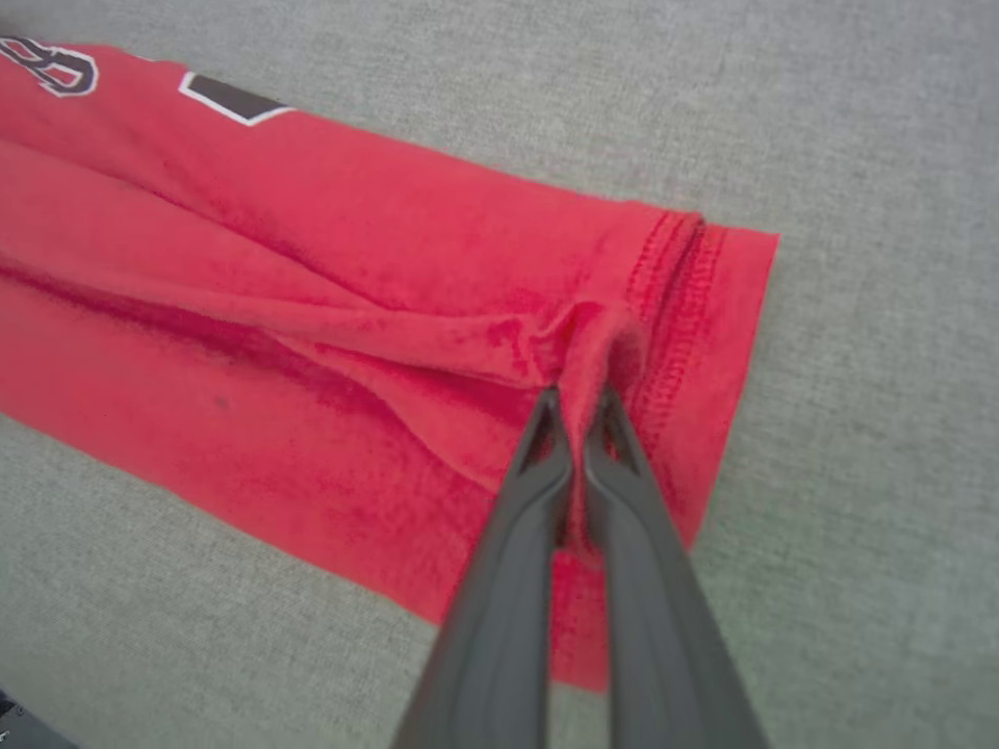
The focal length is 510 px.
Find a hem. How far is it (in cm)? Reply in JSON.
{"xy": [701, 312], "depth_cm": 11.5}
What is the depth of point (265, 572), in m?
0.136
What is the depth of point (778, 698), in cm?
11.4
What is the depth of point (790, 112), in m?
0.148
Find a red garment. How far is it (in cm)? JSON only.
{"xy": [327, 312], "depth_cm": 13.5}
